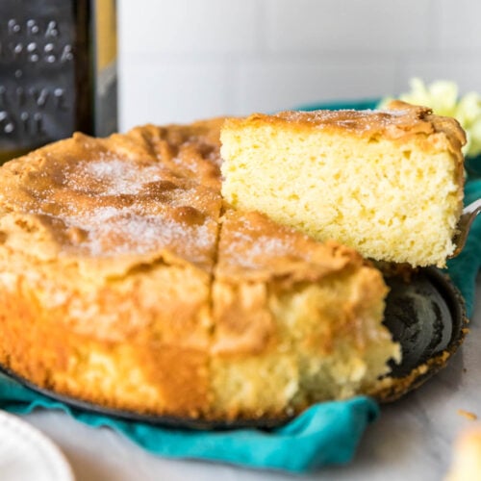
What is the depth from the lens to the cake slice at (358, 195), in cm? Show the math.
Opposite edges: (220, 153), (464, 194)
Physical size across the view ≈ 11.1 cm
Apparent size = √((464 − 220)² + (194 − 153)²) = 247 px
Focal length ≈ 1210 px
Depth = focal length × physical size ÷ apparent size = 1210 × 11.1 ÷ 247 = 54.4 cm
